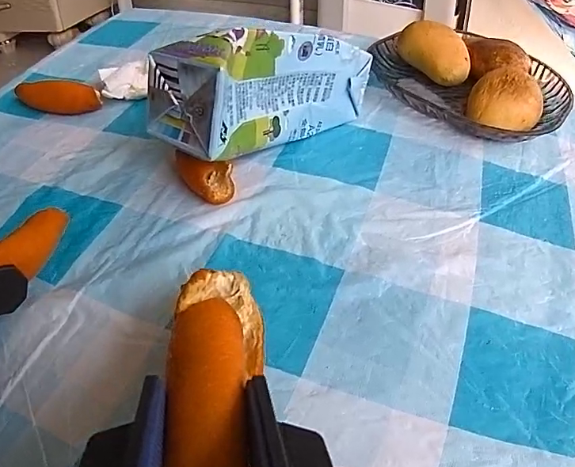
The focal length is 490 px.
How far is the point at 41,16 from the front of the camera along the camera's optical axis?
51.33 inches

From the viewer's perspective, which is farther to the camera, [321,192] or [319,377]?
[321,192]

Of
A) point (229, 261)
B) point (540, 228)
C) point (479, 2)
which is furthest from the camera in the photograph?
point (479, 2)

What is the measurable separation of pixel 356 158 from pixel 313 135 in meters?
0.031

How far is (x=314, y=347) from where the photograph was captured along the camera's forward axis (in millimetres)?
174

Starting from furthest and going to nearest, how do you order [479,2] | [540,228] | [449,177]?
[479,2] → [449,177] → [540,228]

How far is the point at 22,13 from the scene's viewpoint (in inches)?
51.74

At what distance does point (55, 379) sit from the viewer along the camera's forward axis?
0.157m

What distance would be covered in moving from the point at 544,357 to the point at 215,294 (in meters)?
0.132

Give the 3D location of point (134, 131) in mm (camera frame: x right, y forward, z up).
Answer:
(-90, 277, 62)

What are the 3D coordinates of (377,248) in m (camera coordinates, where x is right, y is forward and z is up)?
(0.040, 0.213, -0.006)

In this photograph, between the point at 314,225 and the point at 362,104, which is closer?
the point at 314,225

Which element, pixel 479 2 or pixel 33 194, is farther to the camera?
pixel 479 2

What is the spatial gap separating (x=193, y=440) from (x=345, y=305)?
10.2 cm

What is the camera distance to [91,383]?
157mm

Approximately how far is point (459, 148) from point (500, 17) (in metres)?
0.986

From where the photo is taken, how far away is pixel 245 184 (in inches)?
9.51

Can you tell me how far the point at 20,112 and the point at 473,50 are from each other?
0.327 metres

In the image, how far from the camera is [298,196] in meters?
0.236

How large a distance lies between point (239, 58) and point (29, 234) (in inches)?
4.65

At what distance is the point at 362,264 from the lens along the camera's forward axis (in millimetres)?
205

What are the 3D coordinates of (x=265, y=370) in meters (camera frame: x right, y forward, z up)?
(-0.007, 0.167, -0.048)

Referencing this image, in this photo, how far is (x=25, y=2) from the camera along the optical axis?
1282 mm
